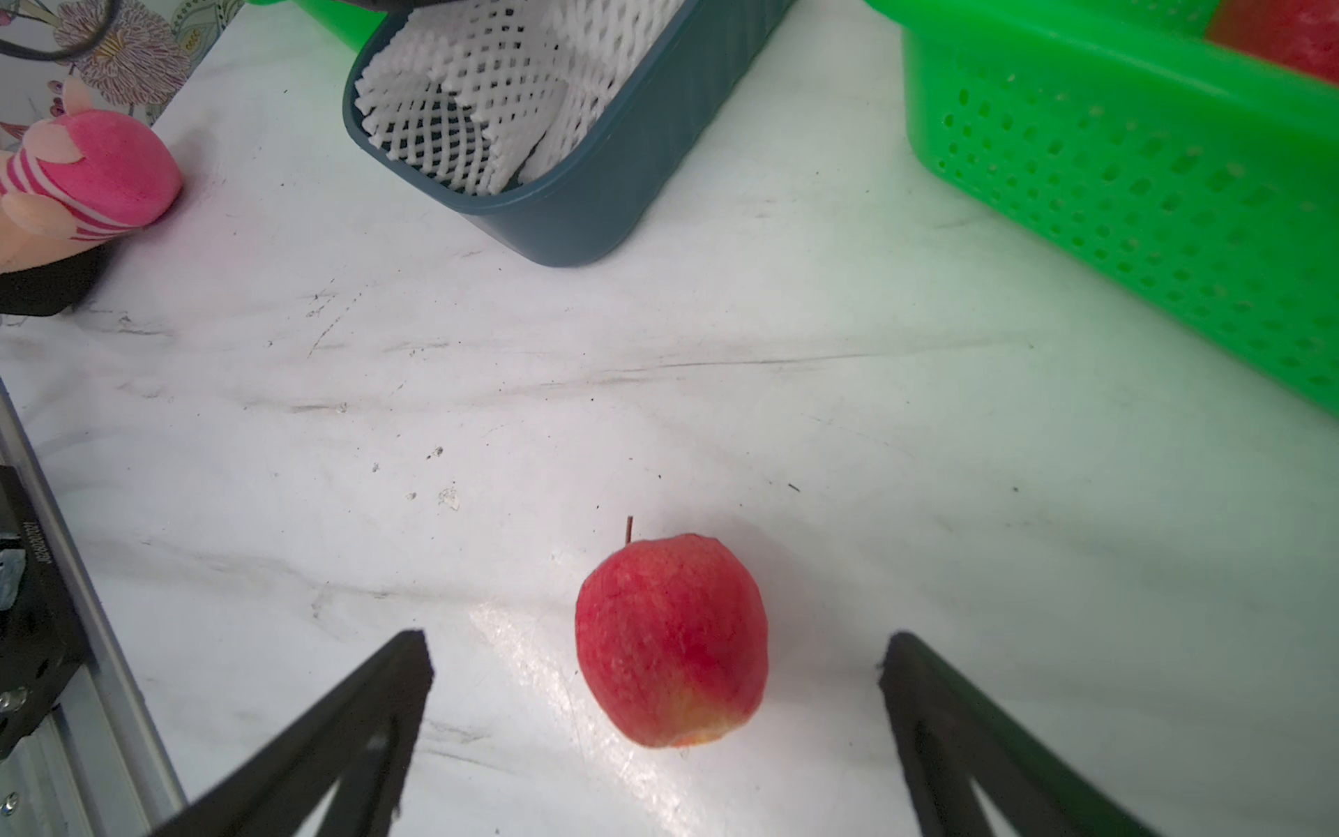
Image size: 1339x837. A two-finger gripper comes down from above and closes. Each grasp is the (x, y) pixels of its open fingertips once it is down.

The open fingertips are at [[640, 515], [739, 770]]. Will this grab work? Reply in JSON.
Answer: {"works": true}

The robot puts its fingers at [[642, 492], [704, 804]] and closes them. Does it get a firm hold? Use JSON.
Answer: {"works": true}

